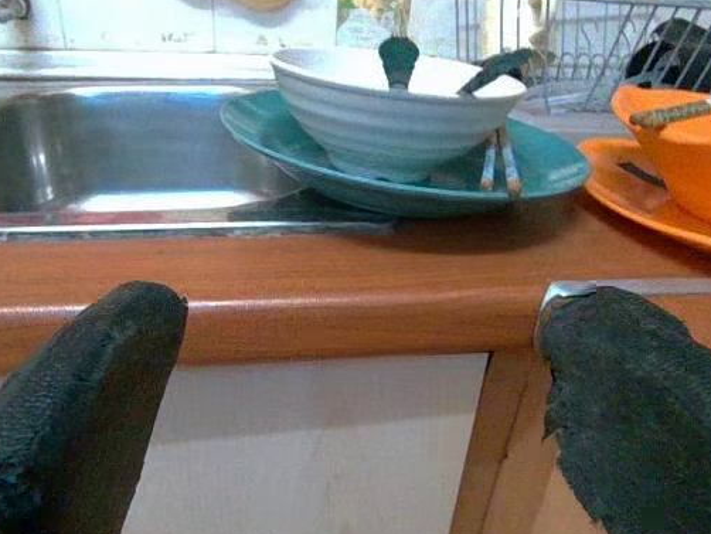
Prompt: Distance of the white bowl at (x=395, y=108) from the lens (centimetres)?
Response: 29.8 cm, roughly.

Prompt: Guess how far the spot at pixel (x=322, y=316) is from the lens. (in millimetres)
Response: Its depth is about 258 mm.

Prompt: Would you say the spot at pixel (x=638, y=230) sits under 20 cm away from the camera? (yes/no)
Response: No

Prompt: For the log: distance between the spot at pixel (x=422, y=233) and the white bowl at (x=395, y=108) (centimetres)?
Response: About 6.9 cm, straight-line.

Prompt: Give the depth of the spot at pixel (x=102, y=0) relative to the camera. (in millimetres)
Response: I'd say 675 mm.

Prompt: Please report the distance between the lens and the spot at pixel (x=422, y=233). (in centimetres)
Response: 31.7 cm or so.

